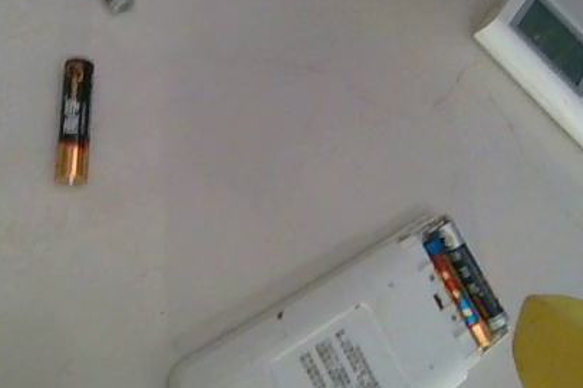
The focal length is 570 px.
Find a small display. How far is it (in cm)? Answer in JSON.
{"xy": [540, 23], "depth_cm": 27.8}
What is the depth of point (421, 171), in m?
0.236
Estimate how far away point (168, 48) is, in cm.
21.6
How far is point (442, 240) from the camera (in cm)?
21.2
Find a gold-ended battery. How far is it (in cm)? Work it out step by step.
Pixel: (73, 141)
Endpoints: (70, 184), (77, 58)
Span in pixels = √((77 − 70)² + (184 − 58)²) = 126 px
Actual span ≈ 4.3 cm
Depth = focal length × actual span ÷ span in pixels = 570 × 4.3 ÷ 126 = 19.5 cm
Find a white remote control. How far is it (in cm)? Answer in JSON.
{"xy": [580, 86], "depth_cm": 27.2}
